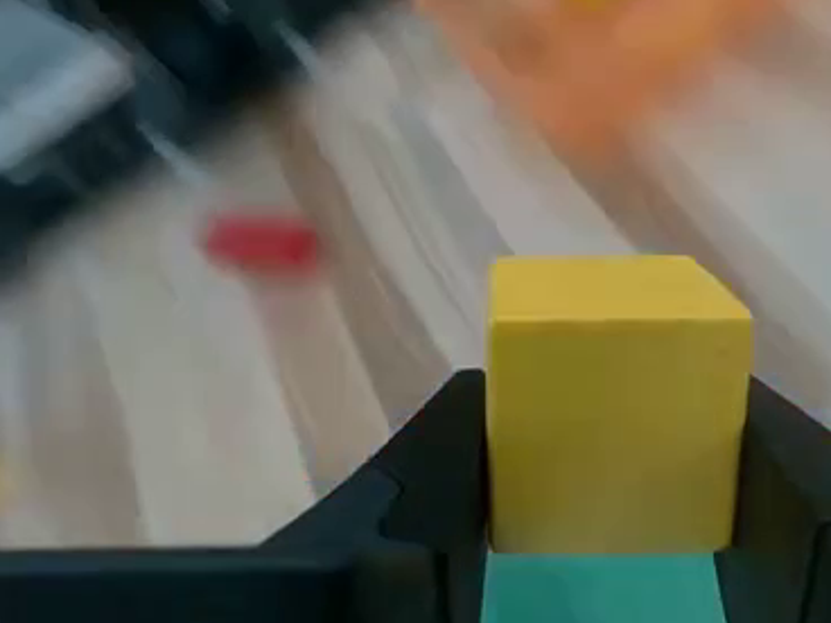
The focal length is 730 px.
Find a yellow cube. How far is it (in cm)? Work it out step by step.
Position in the image: (619, 330)
Endpoints: (486, 405), (744, 405)
Size in the image = 744 − 486 = 258 px
Actual size ≈ 2.9 cm
Distance from the camera = focal length × actual size ÷ size in the image = 730 × 2.9 ÷ 258 = 8.2 cm
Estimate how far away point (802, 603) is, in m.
0.064
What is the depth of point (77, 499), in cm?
37.0
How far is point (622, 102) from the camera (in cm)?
34.6
